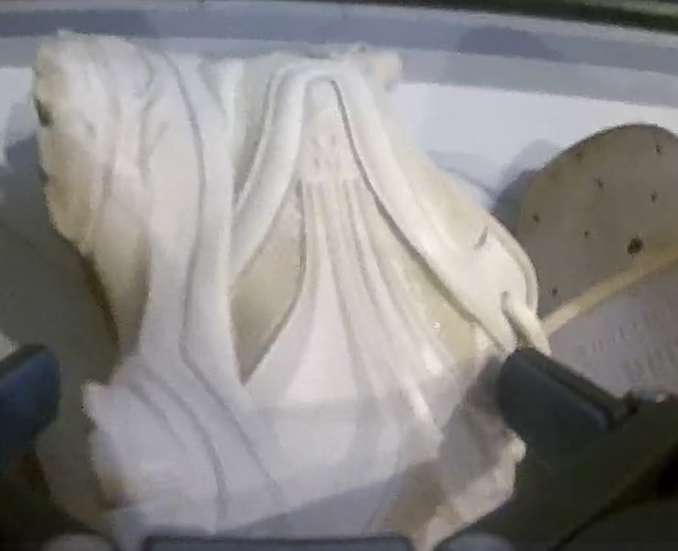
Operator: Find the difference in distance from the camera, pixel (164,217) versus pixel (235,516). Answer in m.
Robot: Close to 0.038 m.
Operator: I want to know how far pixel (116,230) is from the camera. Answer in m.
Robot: Somewhere near 0.144 m.
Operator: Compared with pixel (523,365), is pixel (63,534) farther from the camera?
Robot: no
